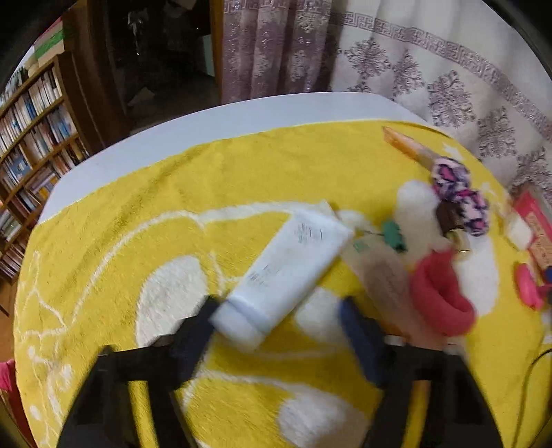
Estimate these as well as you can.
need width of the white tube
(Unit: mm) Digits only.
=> 37
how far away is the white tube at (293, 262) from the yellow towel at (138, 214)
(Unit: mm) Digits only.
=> 145
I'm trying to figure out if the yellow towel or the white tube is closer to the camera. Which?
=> white tube
